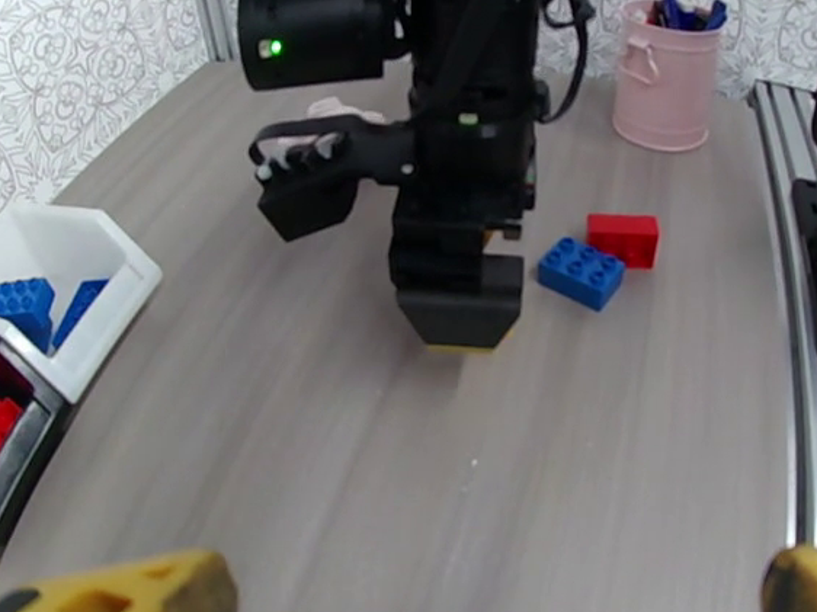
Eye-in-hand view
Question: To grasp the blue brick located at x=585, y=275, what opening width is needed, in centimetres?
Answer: 3.5 centimetres

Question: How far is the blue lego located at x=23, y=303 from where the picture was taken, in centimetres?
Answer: 32.2 centimetres

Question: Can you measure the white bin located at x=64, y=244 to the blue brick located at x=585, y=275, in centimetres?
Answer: 39.5 centimetres

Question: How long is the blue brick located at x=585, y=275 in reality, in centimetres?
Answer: 5.1 centimetres

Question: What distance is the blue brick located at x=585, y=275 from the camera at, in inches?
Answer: 14.9 inches

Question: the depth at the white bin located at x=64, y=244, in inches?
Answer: 15.2 inches

